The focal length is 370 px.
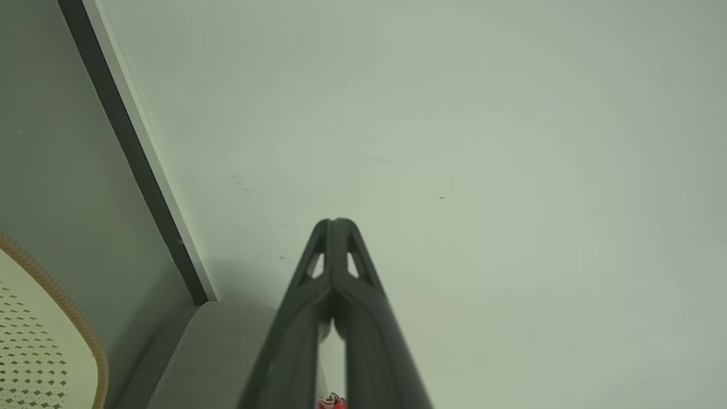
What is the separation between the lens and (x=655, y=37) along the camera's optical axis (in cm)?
56.7

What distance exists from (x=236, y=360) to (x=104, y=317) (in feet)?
0.808

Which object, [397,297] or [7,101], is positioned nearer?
[7,101]

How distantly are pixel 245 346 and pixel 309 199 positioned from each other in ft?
1.000

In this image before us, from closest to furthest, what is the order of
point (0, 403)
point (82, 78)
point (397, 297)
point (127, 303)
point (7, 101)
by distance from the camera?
point (0, 403) < point (7, 101) < point (82, 78) < point (127, 303) < point (397, 297)

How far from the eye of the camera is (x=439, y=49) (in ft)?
1.866

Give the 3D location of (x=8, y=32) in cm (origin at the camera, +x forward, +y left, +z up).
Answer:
(44.0, 48.4, 23.9)

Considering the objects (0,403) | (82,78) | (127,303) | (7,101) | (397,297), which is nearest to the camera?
(0,403)

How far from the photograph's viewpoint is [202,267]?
0.762 meters

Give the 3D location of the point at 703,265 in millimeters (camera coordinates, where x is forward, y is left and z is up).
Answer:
(723, -661, -119)

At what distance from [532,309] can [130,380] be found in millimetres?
850

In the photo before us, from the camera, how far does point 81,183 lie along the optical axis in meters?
0.560

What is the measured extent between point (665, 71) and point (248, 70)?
2.142 ft

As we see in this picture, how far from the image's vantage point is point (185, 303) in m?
0.800

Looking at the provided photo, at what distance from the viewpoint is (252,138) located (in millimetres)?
621

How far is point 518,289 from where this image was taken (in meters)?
0.810

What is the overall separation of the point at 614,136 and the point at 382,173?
39.4 cm

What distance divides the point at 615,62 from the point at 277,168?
568mm

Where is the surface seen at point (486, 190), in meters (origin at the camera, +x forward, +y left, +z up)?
(0.695, -0.228, 0.026)

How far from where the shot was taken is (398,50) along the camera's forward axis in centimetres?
56.6

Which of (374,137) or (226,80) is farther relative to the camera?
(374,137)

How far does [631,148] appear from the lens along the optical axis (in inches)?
25.02

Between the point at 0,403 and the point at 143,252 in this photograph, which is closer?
the point at 0,403
